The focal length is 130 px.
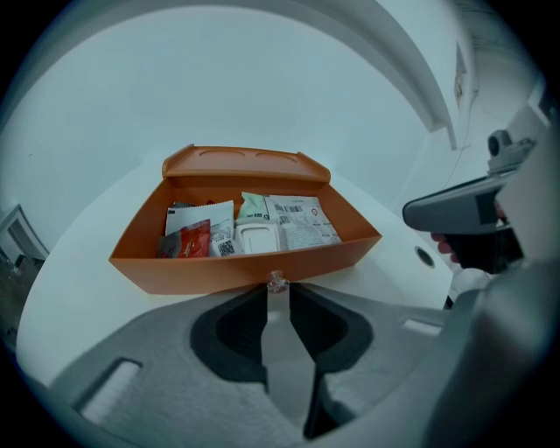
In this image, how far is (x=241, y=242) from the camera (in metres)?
0.124

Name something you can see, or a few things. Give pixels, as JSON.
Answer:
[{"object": "small clear knob", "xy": [276, 280]}]

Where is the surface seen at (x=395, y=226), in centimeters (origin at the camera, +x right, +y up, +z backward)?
(29.1, -0.7, -27.4)

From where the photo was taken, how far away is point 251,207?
161 mm

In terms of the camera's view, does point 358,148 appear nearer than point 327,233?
No

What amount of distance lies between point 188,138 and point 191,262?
44.3 centimetres

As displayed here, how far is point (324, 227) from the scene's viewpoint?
170mm

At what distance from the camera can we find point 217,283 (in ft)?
0.315

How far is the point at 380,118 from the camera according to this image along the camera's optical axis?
1.264 feet

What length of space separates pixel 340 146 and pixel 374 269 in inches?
20.72

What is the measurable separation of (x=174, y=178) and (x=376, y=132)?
65.1 cm

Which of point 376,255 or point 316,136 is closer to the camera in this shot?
point 376,255

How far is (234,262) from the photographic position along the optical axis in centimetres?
8.7

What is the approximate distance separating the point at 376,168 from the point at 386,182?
0.067 meters

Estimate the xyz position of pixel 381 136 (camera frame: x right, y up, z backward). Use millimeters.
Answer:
(390, 333, -378)

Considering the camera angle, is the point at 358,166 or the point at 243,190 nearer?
the point at 243,190

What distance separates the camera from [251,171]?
15.2 centimetres

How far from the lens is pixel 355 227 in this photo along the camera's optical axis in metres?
0.149
